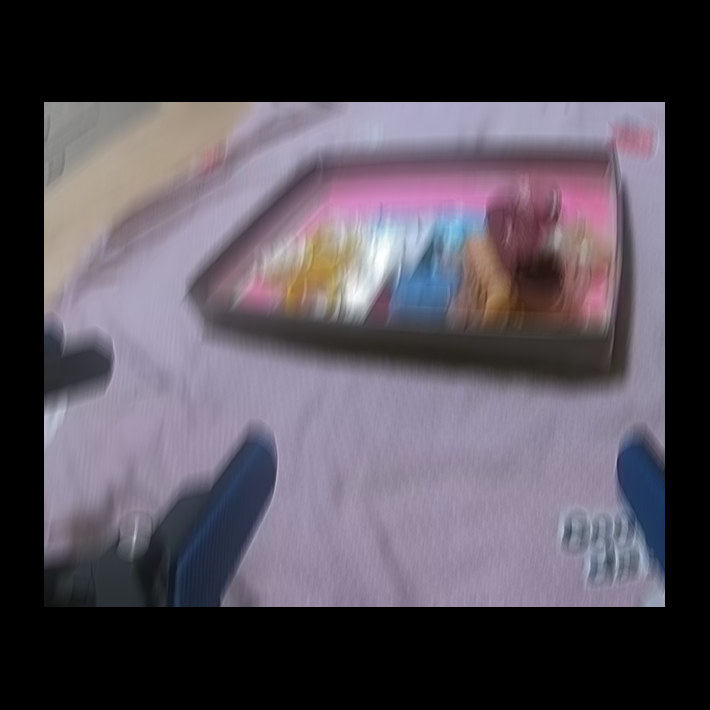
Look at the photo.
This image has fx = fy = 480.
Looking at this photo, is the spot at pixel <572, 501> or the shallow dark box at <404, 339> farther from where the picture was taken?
The shallow dark box at <404, 339>.

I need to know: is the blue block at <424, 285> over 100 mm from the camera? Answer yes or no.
Yes.

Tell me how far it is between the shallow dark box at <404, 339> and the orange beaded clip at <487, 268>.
63 mm.

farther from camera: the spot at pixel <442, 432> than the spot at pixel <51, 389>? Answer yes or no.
Yes.

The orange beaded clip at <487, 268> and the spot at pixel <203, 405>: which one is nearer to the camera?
The orange beaded clip at <487, 268>.

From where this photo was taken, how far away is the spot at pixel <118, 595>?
66 mm.

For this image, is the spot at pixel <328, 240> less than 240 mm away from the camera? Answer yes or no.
No.

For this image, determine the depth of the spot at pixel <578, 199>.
350 mm.

